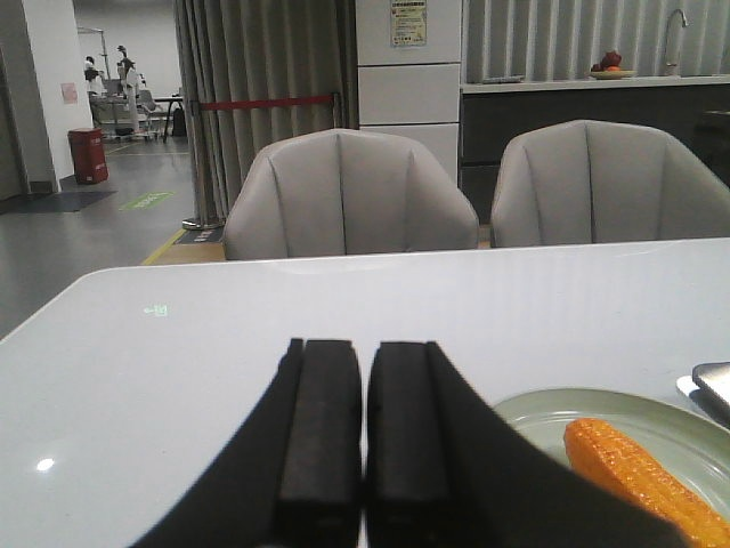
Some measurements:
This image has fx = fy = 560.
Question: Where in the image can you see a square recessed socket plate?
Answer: Not in the image

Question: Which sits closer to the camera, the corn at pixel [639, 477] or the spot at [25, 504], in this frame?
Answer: corn at pixel [639, 477]

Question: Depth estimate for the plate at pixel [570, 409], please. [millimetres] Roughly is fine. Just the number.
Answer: 439

